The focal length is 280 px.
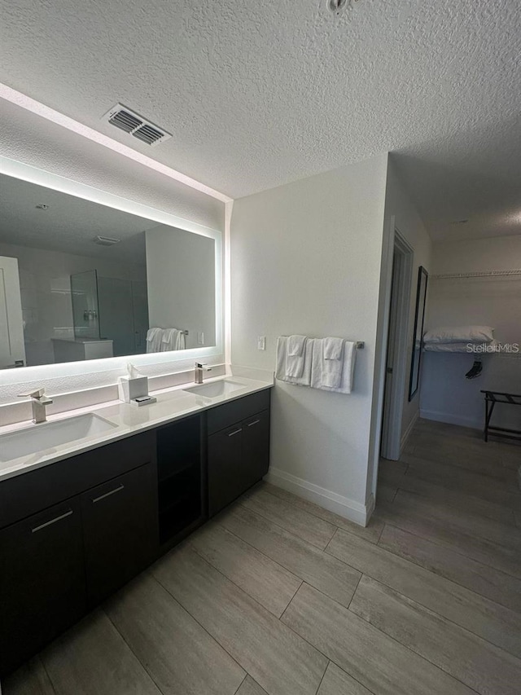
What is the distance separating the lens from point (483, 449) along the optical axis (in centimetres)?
309

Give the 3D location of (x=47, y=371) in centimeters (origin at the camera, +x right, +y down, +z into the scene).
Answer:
(-120, 13, 157)

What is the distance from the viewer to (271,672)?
3.78ft

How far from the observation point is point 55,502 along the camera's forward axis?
1.13m

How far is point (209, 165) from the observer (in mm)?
1896

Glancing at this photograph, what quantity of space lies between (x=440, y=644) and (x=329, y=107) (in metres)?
2.52

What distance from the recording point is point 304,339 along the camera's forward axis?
2080 millimetres

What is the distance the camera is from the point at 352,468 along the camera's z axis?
198 cm

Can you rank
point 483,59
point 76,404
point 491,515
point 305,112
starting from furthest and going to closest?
point 491,515 > point 76,404 > point 305,112 > point 483,59

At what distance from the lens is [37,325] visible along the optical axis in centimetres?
151

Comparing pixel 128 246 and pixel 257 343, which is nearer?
pixel 128 246

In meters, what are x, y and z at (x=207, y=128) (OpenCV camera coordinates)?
(-0.28, -1.18, 1.50)

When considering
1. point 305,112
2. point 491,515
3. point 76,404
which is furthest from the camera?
point 491,515

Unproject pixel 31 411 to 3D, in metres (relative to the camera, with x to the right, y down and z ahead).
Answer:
(-1.21, 0.34, 1.48)

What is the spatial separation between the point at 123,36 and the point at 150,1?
0.19 m

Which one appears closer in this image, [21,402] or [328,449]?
[21,402]

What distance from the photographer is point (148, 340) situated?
2.08 m

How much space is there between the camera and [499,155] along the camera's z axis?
5.58 feet

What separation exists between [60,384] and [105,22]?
5.30 feet

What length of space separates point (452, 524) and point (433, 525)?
14 cm

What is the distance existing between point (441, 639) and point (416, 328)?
2.63 metres

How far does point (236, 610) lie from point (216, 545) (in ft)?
1.36

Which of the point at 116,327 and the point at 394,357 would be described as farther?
the point at 394,357
